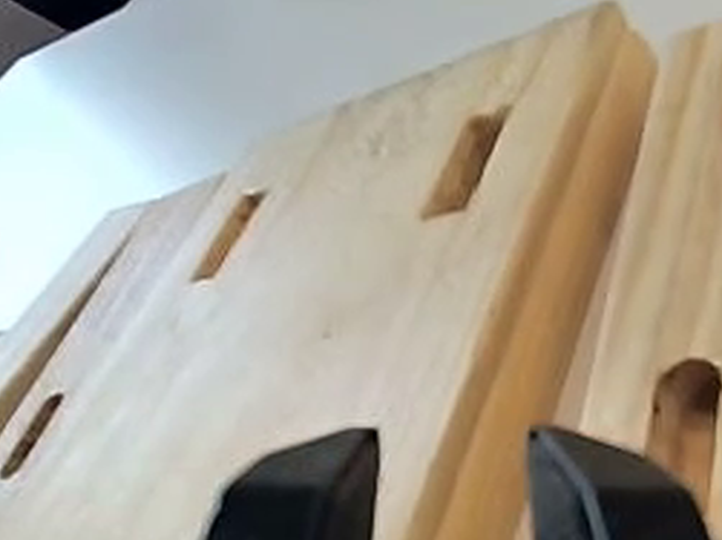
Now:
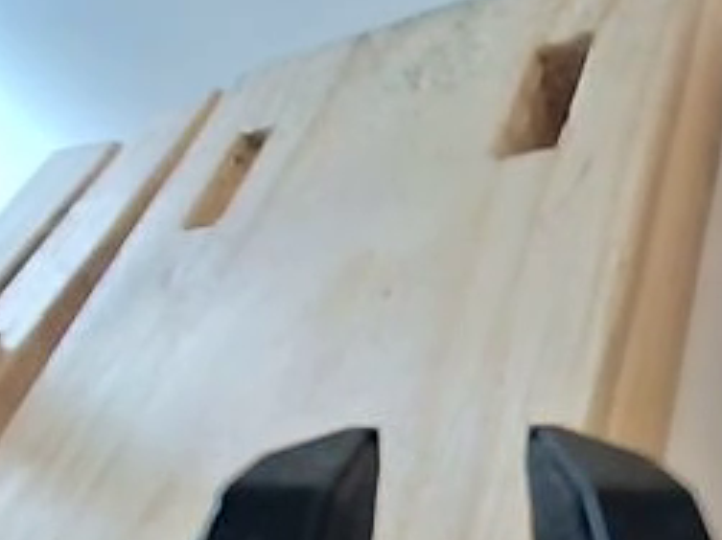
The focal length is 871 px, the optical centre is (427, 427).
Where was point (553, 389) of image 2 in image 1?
[426, 417]
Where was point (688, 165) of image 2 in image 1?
[567, 222]
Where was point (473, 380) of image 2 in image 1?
[371, 410]
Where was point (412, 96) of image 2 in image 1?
[372, 162]
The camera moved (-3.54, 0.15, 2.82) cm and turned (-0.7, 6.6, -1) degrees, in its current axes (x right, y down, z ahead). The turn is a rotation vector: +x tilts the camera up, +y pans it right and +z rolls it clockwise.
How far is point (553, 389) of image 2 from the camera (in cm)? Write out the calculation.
Same point in image 1: (426, 417)
Lens distortion: small
With the camera's turn undone = (426, 417) rotated by (0.7, -6.6, 1) degrees = (325, 405)
Parallax in x = 325 - 553 = -228 px
Pixels from centre = 325 - 427 = -102 px
Depth = (focal length * move right - pixels from centre * move ahead) / parallax = (871 * (-3.54) - (-102) * 2.82) / (-228) = (-3083.34 - (-287.64)) / (-228) = -2795.7 / (-228) = 12.3 cm
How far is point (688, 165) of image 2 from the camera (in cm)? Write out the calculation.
Same point in image 1: (567, 222)
Lens distortion: small
With the camera's turn undone = (567, 222) rotated by (0.7, -6.6, 1) degrees = (469, 215)
Parallax in x = 469 - 688 = -219 px
Pixels from centre = 469 - 427 = 42 px
Depth = (focal length * move right - pixels from centre * move ahead) / parallax = (871 * (-3.54) - 42 * 2.82) / (-219) = (-3083.34 - 118.44) / (-219) = -3201.78 / (-219) = 14.6 cm
